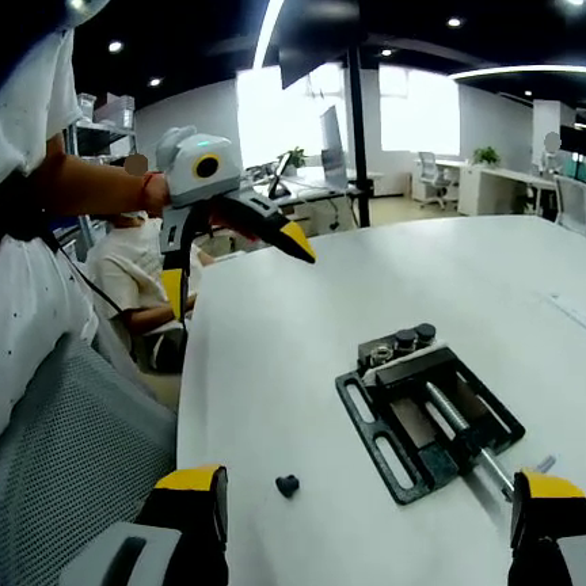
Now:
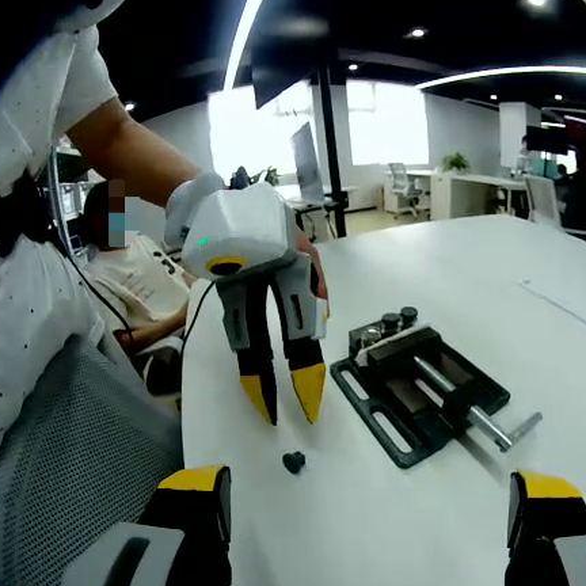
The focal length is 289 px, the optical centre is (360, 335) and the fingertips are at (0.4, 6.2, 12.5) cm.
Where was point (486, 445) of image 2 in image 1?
[492, 488]
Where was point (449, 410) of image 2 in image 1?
[458, 449]
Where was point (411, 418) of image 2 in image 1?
[416, 453]
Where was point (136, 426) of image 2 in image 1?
[130, 429]
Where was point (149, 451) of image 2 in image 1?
[145, 453]
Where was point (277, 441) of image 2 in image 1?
[272, 457]
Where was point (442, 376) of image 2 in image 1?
[455, 409]
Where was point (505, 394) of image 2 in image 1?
[520, 429]
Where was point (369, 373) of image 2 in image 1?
[377, 393]
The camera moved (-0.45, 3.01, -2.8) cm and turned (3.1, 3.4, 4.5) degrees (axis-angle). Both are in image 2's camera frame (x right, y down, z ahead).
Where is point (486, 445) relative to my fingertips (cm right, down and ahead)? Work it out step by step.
Match in image 1: (492, 488)
Lens distortion: too large to triangulate
Depth by eye ≈ 23.1 cm
Right of the camera ≈ 11.4 cm
Down from the camera ≈ 10.0 cm
Offset = (right, down, depth) - fingertips = (11.4, 10.0, 23.1) - (0.4, 6.2, 12.5) = (11.0, 3.8, 10.6) cm
Between the fingers? no
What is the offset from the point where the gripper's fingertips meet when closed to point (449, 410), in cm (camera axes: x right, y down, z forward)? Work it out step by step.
Match in image 1: (458, 449)
Lens distortion: too large to triangulate
Depth by eye ≈ 23.0 cm
Right of the camera ≈ 7.5 cm
Down from the camera ≈ 6.3 cm
Offset = (right, down, depth) - fingertips = (7.5, 6.3, 23.0) - (0.4, 6.2, 12.5) = (7.1, 0.1, 10.5) cm
Between the fingers? no
